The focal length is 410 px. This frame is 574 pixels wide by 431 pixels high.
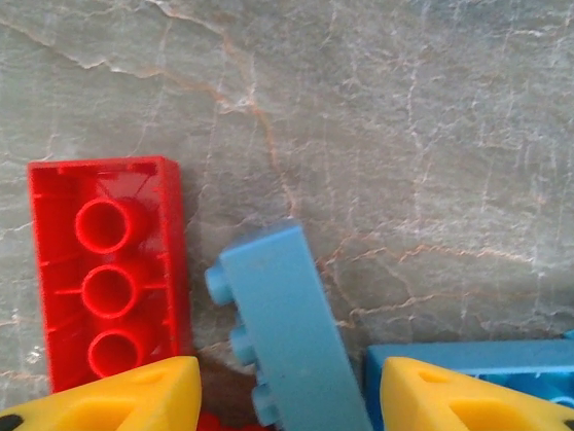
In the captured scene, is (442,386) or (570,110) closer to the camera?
(442,386)

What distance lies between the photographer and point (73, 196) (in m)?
0.114

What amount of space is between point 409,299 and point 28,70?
0.427 feet

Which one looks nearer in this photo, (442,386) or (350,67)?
(442,386)

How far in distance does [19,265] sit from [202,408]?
69 mm

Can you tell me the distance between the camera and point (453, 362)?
10.5 centimetres

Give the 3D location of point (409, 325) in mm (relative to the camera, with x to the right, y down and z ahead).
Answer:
(38, 34, 124)

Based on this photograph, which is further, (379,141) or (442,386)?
(379,141)

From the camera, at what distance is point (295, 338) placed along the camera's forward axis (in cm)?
9.0

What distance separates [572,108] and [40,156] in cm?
15.9

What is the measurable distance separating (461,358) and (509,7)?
0.337ft

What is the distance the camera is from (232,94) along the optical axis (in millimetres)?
118

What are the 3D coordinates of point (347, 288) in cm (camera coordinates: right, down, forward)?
(1.8, 2.2, 12.2)

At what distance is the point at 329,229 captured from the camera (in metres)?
0.121

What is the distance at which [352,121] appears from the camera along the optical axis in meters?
0.120

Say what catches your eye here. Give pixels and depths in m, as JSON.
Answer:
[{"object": "upturned red brick", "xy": [109, 266], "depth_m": 0.097}, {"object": "light blue brick", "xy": [285, 329], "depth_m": 0.090}]

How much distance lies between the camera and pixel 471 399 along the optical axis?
7.0 cm

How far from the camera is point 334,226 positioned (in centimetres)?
12.1
